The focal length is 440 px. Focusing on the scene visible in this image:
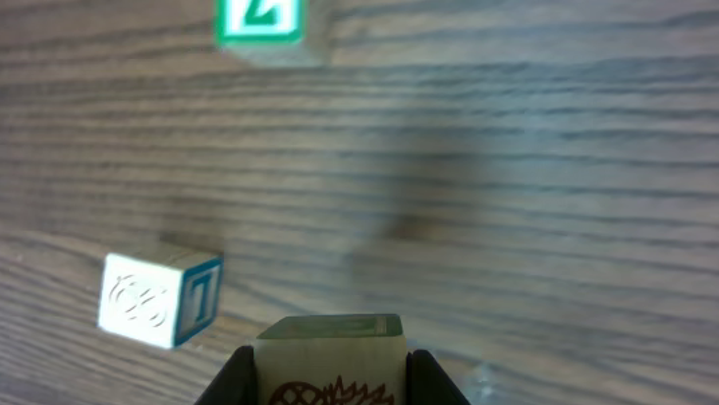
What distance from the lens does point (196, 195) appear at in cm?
17.6

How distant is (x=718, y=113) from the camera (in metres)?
0.141

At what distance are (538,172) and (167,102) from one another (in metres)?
0.145

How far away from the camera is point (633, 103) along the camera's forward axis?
5.73 inches

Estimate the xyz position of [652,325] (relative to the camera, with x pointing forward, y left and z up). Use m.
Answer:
(0.149, -0.100, -0.042)

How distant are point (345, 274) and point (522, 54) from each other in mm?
101

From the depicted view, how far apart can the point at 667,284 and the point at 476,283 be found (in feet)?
0.204

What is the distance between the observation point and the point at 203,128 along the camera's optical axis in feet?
0.570

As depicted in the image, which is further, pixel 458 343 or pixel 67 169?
pixel 67 169

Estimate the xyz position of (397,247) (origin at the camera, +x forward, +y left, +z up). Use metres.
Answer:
(0.163, -0.014, -0.017)

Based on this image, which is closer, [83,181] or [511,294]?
[511,294]

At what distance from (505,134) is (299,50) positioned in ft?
0.248

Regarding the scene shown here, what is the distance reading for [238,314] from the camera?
17.6 centimetres

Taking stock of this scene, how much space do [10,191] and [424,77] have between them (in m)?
0.190

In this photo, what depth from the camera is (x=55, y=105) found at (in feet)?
0.607

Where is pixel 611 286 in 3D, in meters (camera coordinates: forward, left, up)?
(0.150, -0.087, -0.029)

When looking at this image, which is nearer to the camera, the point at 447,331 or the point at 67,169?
the point at 447,331

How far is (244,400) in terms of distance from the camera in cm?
7.0

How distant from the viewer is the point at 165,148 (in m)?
0.177

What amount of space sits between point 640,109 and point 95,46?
0.685 ft

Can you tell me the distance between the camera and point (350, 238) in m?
0.166
